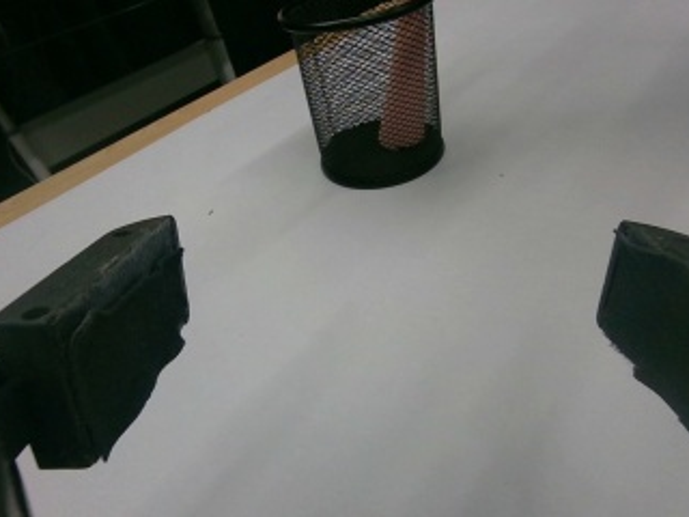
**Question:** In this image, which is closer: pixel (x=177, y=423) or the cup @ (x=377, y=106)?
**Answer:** pixel (x=177, y=423)

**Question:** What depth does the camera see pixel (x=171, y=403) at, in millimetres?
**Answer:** about 198 mm

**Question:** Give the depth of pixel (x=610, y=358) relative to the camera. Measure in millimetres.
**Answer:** about 172 mm

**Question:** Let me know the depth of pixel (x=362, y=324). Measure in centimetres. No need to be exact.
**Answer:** about 21 cm

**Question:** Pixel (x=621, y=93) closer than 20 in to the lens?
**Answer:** yes

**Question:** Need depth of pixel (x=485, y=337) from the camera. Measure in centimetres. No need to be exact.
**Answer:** about 19 cm

